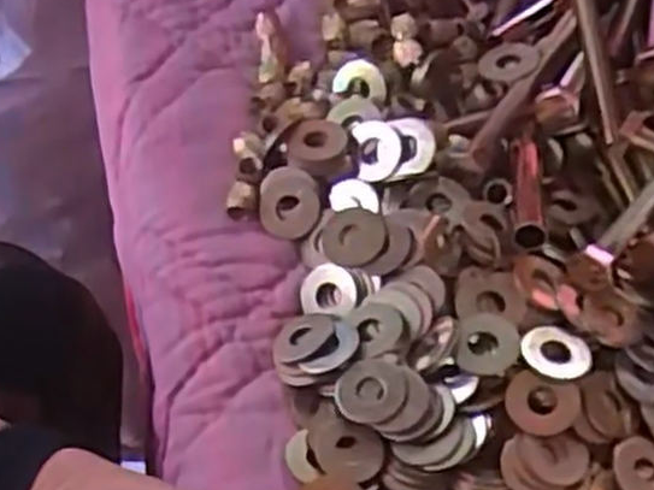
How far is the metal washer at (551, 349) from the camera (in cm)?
33.8
